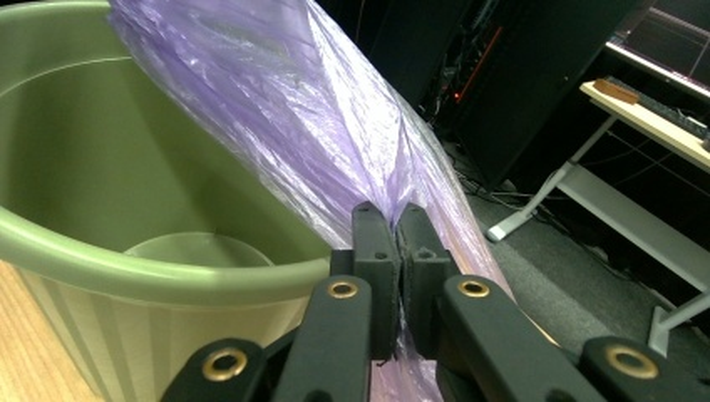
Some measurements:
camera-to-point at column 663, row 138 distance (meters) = 1.169
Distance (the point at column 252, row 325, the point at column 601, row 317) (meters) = 1.844
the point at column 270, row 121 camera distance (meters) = 0.124
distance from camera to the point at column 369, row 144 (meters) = 0.115
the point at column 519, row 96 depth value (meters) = 1.620
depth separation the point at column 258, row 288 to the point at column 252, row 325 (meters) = 0.039
